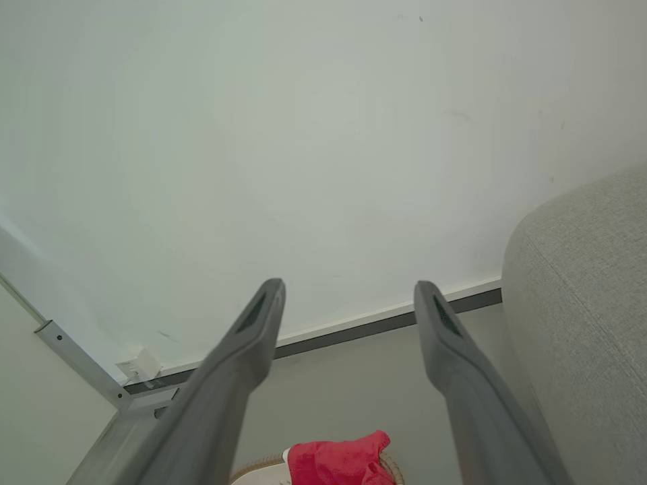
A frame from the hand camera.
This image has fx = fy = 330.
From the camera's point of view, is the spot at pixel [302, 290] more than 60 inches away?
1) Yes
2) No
2)
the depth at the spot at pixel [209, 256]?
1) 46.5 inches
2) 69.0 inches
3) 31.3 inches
3)
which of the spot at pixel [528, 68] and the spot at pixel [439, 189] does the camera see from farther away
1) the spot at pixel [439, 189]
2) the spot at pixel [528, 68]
1)
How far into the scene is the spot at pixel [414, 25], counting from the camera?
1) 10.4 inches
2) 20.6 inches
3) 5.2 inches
2)
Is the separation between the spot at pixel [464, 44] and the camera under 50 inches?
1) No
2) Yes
2)
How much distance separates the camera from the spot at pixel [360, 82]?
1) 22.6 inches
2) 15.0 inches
1)
